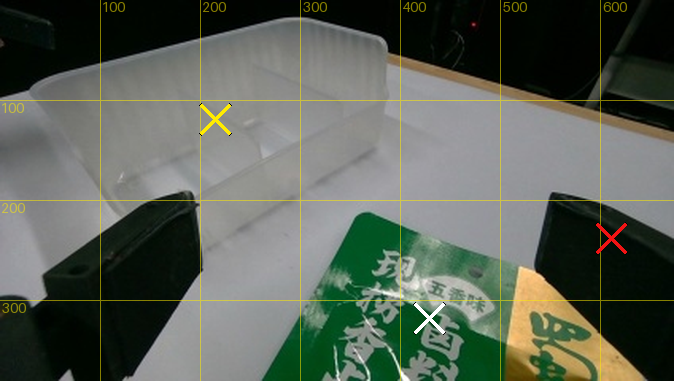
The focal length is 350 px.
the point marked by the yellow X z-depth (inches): 10.3
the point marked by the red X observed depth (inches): 2.8
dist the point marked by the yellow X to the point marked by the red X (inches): 9.9
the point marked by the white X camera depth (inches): 7.3
